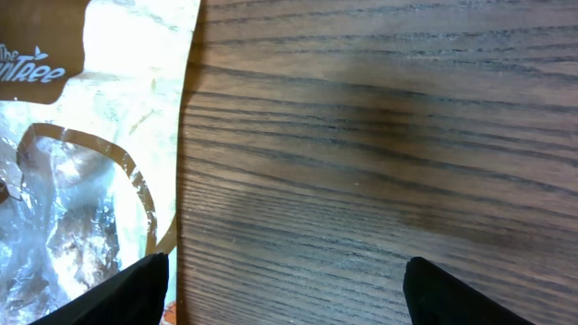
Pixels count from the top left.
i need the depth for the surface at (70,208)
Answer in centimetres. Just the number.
15.6
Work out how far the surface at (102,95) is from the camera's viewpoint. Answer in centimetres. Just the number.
13.9
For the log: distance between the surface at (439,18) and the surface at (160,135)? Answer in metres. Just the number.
0.122
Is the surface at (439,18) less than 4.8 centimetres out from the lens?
no
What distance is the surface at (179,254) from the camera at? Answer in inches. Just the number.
5.9
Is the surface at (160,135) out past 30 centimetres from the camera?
no
